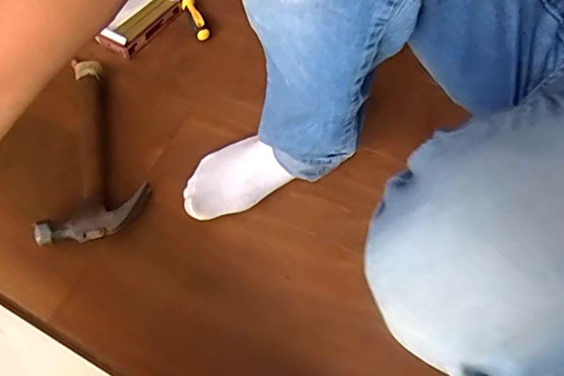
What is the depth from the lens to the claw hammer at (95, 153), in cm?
71.1
